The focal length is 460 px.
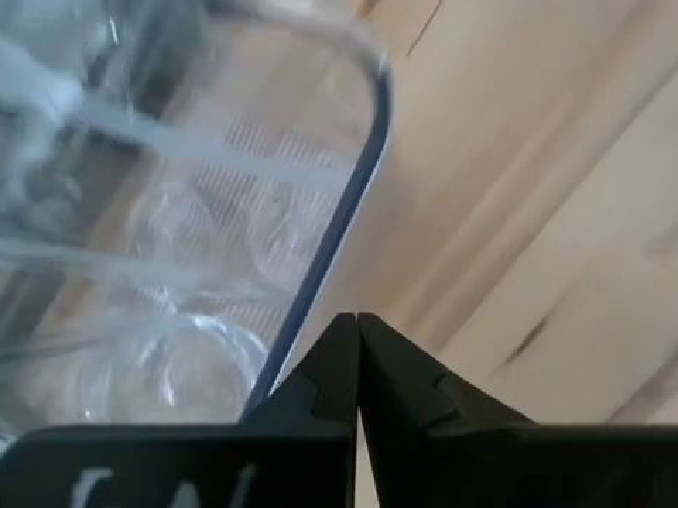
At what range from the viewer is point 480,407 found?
6.4cm

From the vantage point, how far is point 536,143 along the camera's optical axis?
0.18 m

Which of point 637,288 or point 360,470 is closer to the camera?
point 637,288

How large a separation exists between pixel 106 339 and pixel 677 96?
26.1 centimetres

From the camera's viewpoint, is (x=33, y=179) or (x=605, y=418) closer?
(x=605, y=418)

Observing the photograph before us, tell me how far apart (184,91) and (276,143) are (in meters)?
0.06

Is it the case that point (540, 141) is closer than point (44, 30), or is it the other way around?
point (540, 141)

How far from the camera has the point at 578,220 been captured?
0.17 metres

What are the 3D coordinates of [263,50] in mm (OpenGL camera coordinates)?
(-36, 96, -213)

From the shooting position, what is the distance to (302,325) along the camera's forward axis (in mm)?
205

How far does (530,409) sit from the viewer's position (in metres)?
0.18

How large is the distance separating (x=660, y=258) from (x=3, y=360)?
0.992 ft

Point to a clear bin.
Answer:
[132,240]

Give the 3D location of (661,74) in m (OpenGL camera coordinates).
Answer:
(0.113, 0.063, -0.165)

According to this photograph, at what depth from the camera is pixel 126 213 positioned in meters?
0.23

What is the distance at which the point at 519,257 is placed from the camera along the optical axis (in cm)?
17.8

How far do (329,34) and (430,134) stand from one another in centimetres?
6.6

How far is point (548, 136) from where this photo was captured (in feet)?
0.58
